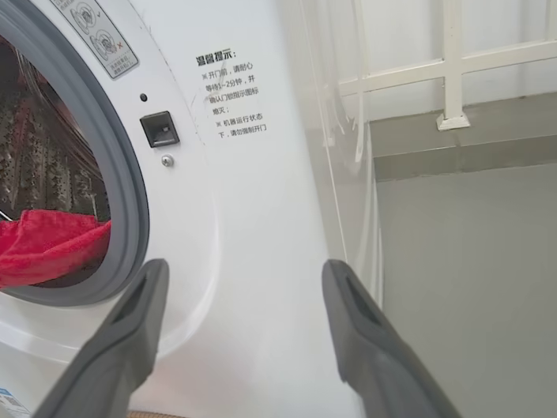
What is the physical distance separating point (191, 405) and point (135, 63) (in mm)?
333

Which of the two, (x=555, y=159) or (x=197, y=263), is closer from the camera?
(x=197, y=263)

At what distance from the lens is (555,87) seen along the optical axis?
3.066 ft

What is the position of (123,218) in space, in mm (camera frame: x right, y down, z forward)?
(-116, 7, 278)

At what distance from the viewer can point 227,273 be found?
0.27 metres

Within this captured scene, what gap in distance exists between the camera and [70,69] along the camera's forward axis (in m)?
0.22

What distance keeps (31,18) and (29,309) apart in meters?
0.32

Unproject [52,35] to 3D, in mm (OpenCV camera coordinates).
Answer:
(-135, -104, 214)

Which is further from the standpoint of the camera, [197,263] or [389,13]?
[389,13]

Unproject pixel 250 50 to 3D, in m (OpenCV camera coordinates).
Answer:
(-0.013, -0.075, 0.180)

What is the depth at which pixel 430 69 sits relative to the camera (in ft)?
2.85

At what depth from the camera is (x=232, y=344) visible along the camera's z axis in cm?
31.0

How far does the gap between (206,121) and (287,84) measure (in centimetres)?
4.8

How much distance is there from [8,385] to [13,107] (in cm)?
40.4

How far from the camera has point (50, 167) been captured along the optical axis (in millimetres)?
577

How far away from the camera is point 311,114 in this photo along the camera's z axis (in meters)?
0.21

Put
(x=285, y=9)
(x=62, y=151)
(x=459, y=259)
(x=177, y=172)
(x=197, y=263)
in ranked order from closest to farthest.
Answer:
(x=285, y=9)
(x=177, y=172)
(x=197, y=263)
(x=62, y=151)
(x=459, y=259)

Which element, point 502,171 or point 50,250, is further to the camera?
point 502,171

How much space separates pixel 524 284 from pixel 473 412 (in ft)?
0.78

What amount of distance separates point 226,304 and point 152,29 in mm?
190

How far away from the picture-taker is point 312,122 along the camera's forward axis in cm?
20.9

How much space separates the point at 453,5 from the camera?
77.9 centimetres

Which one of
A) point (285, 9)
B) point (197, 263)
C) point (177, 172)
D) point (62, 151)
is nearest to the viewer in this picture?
point (285, 9)
